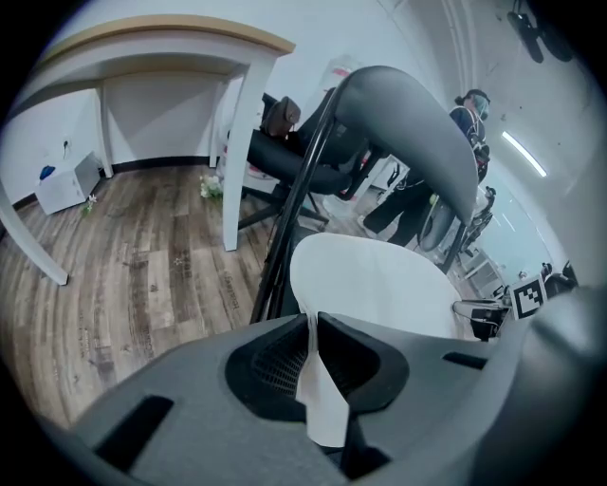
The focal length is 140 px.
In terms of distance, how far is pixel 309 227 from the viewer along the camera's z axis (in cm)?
99.4

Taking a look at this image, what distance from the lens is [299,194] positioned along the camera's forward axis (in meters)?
0.187

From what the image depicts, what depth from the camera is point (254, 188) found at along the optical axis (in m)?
0.832

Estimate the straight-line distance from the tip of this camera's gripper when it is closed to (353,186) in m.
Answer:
0.577

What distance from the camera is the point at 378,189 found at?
2.721 meters

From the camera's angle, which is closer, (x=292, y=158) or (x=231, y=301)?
(x=292, y=158)

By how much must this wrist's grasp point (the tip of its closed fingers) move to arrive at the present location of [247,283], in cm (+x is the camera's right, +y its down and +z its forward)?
(-25.9, 11.3, 44.5)

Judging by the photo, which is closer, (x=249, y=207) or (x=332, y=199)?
(x=249, y=207)

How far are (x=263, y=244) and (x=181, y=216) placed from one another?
1.561 ft

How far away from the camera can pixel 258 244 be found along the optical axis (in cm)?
70.9

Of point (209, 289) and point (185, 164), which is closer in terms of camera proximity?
point (209, 289)

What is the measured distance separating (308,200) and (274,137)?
2.307ft

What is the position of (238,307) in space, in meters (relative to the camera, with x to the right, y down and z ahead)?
(-0.259, 0.240, 0.481)

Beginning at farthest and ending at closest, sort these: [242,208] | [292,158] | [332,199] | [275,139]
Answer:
[332,199] → [242,208] → [275,139] → [292,158]

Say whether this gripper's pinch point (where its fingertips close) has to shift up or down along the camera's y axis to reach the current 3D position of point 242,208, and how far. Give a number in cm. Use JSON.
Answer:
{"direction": "up", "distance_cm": 27.3}

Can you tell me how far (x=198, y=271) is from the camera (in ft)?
1.626

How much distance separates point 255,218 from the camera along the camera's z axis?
66.4 centimetres

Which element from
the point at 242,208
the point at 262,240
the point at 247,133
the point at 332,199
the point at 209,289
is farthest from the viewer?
the point at 332,199

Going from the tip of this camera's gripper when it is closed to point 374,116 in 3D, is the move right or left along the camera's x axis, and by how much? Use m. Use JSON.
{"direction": "right", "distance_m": 0.083}

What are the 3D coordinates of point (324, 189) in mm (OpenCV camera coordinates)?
(51, -163, 416)

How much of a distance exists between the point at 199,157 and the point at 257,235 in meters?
0.923

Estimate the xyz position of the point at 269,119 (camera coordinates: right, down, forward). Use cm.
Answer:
(-16.3, -53.5, 49.4)

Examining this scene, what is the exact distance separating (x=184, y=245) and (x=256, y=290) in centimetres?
39.6

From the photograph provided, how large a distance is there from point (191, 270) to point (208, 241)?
0.162m

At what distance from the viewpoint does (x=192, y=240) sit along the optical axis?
0.564 m

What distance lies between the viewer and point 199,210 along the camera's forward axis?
689mm

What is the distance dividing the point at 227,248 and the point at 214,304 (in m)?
0.250
